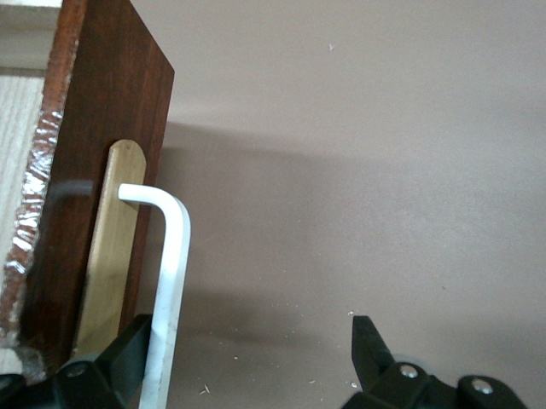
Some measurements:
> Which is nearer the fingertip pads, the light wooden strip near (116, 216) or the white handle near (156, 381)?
the white handle
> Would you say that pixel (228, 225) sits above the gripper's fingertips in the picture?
yes
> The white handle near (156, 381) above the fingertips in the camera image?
no
